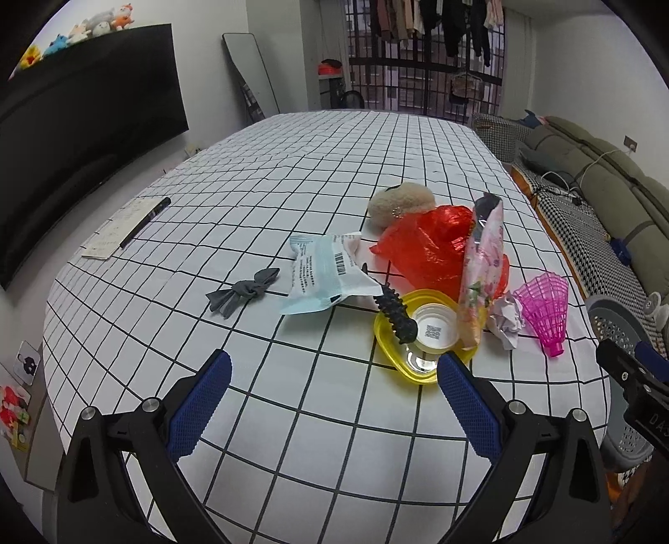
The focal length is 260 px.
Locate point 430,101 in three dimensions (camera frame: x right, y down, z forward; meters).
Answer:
(1.417, -2.661, 2.937)

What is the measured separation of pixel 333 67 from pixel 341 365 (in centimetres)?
370.5

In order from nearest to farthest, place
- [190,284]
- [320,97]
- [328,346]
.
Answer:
1. [328,346]
2. [190,284]
3. [320,97]

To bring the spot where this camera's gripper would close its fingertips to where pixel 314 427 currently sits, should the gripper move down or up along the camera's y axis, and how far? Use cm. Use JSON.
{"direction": "down", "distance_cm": 6.2}

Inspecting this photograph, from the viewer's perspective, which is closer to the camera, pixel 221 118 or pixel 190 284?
pixel 190 284

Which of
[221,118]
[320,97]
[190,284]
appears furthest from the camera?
[320,97]

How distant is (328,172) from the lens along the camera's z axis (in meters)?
0.42

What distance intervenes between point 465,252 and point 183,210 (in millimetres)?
413

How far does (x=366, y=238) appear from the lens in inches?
11.04

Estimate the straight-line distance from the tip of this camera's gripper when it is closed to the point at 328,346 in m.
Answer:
0.06

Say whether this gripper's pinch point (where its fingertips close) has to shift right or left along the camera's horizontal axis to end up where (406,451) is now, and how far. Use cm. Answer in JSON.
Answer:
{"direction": "right", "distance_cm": 4.6}

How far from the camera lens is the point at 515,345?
16.0 centimetres

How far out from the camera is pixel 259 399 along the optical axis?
16.2 cm

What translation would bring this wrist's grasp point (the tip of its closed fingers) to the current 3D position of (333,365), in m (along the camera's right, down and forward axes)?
(-0.001, 0.027, 0.049)

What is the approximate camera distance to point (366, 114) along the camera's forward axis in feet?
2.72

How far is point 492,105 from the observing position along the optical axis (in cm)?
254.8

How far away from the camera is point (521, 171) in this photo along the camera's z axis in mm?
1230

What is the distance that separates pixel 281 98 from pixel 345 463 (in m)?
2.61

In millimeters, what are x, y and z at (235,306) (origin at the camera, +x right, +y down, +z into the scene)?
(-90, 23, 219)

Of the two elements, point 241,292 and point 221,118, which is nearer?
point 241,292

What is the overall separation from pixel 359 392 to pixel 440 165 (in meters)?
0.45

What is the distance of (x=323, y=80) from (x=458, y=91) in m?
1.71

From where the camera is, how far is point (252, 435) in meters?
0.14

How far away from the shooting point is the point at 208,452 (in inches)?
5.16

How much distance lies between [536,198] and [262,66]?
7.887ft

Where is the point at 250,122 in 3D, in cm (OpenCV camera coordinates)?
(-78.8, -147.2, 198.2)

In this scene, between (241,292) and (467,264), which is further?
(241,292)
